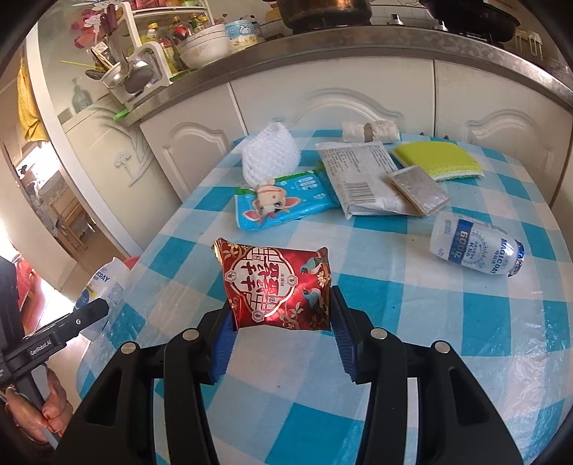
Q1. Tap the red snack wrapper on its left side, camera view. Does the red snack wrapper end up closer or farther, relative to the small white bottle at x=464, y=241?
A1. Closer

Q2. If the small white bottle at x=464, y=241 were nudged slightly rightward in the image, would it get farther sideways from the red snack wrapper?
A2. Yes

